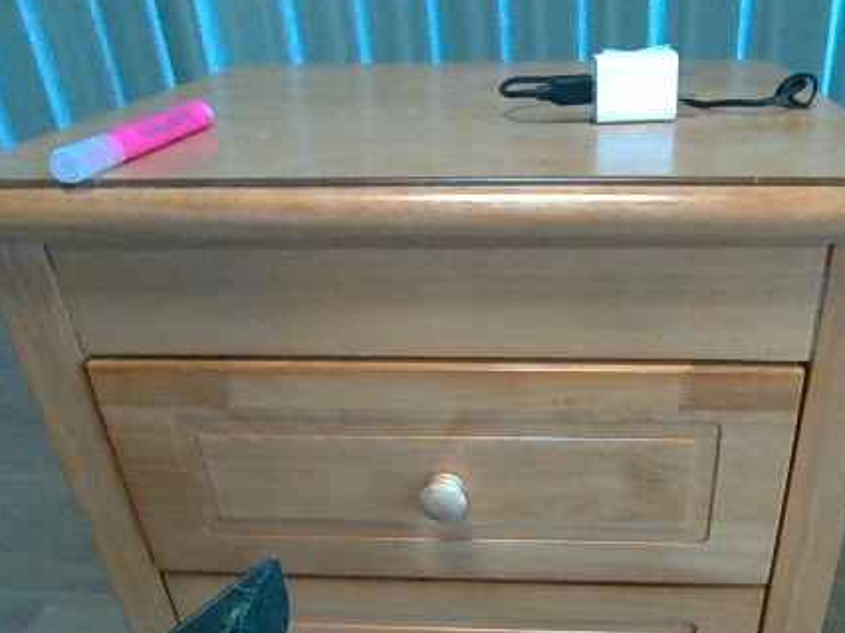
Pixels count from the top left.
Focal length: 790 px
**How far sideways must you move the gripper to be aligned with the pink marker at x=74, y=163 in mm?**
left: 225

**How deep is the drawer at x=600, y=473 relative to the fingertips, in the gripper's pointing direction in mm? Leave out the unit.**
275

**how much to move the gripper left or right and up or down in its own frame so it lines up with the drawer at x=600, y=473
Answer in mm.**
right: 25, down: 177

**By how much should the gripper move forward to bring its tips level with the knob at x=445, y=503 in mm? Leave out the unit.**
263

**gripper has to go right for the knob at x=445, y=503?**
No.

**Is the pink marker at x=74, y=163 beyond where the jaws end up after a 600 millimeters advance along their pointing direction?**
No.

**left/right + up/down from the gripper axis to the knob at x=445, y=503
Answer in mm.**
left: 58, down: 188

